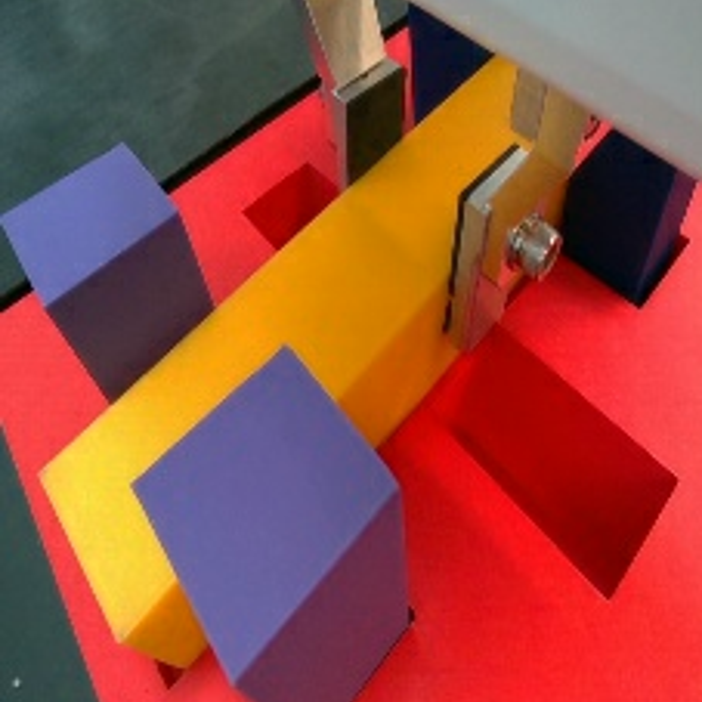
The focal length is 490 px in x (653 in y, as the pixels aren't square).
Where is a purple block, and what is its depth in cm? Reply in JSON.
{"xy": [279, 524], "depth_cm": 7.1}
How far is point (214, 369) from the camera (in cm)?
11.2
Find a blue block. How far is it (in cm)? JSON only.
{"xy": [626, 208], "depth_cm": 14.4}
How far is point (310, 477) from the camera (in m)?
0.074
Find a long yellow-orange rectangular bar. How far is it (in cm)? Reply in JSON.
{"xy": [360, 295], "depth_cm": 11.9}
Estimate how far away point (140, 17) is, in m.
0.289
